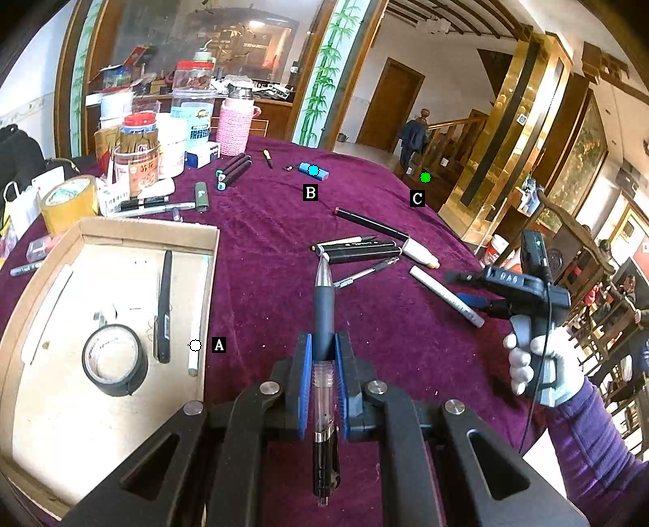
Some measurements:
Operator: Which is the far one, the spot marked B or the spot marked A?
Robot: spot marked B
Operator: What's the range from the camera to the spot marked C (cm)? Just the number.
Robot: 312.6
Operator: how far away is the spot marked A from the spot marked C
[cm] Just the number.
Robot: 360.9
